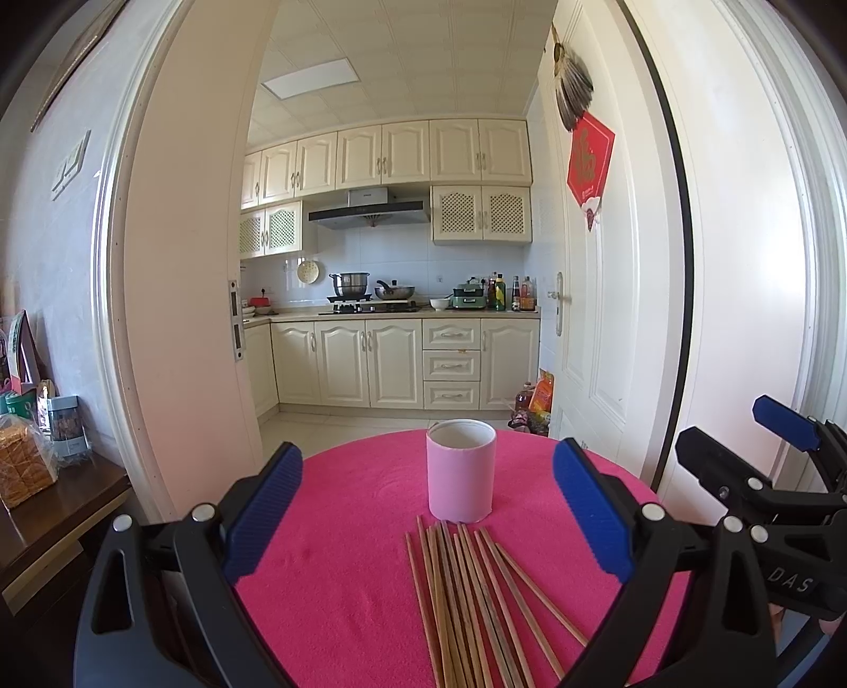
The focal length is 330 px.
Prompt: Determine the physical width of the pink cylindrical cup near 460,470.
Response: Maybe 7.6 centimeters.

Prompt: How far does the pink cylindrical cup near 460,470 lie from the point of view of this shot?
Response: Roughly 33.5 centimeters.

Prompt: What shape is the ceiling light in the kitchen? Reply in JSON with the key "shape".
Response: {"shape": "rectangular"}

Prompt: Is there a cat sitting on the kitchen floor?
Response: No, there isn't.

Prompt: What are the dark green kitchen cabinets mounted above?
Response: The cabinets are cream, not dark green; the upper ones are above the counter.

